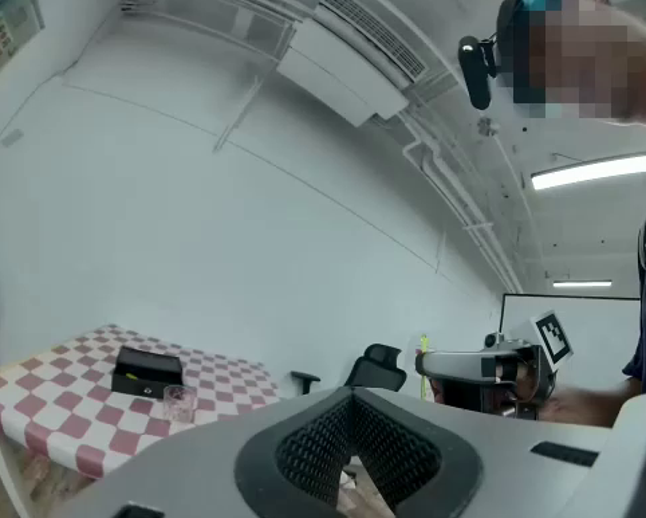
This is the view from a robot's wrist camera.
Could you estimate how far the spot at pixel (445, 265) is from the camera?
2.46 meters.
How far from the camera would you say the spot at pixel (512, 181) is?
2.14 meters.
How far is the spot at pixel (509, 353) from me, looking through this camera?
0.14 meters.
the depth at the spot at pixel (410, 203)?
2.23 meters.
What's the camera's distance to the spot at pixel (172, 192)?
1.17 meters.
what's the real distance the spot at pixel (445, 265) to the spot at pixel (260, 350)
2.47 meters.
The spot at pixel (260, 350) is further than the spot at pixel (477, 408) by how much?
1.13 meters.
